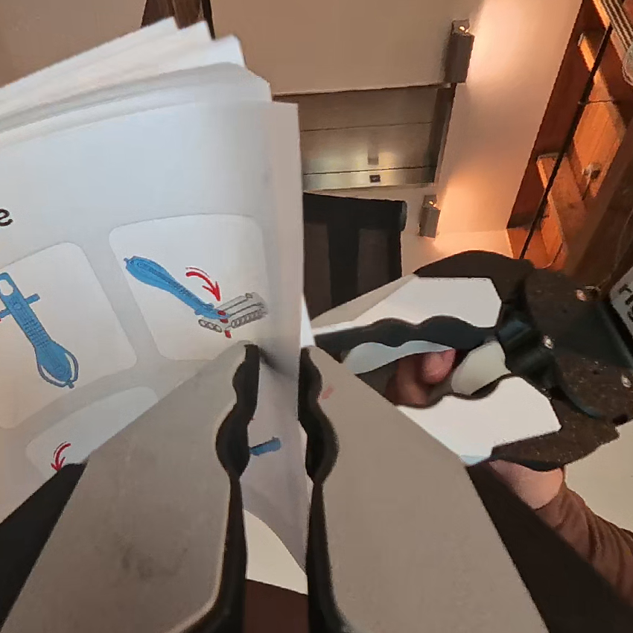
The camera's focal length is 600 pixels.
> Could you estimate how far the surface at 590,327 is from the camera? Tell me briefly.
About 27.5 centimetres.
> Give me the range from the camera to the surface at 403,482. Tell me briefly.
About 9.0 centimetres.
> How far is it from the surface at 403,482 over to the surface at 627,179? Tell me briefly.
About 470.6 centimetres.
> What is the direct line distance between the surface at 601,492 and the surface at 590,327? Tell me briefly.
Estimated: 270.0 centimetres.
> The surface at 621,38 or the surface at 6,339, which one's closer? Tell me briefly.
The surface at 6,339, by the look of it.
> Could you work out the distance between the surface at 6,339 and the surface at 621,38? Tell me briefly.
Close to 493.5 centimetres.
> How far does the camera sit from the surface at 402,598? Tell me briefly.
Roughly 7.0 centimetres from the viewpoint.
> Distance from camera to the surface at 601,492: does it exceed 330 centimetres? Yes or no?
No.
